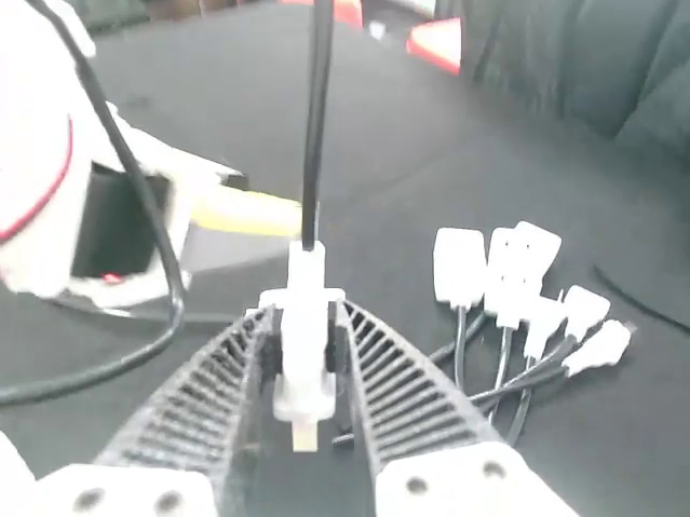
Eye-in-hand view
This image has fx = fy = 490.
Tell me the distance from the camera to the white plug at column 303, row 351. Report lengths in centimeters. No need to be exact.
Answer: 12 cm or so.
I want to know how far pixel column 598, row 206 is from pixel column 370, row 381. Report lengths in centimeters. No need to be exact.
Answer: roughly 34 cm
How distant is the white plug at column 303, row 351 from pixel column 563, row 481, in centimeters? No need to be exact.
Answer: approx 18 cm
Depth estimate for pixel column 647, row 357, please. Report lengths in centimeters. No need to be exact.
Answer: 28 cm or so.
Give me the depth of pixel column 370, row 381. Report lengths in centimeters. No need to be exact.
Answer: Roughly 10 cm from the viewpoint.
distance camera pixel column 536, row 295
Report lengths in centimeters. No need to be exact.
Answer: It's roughly 29 cm from the lens.
